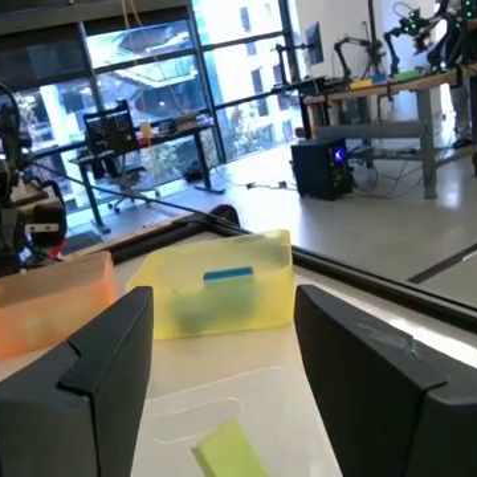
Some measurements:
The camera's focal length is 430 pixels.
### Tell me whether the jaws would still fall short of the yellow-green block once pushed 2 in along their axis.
yep

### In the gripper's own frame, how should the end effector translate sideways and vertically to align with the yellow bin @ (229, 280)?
right: 1.0 in, down: 5.6 in

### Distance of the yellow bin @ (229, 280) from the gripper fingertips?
13.4 in

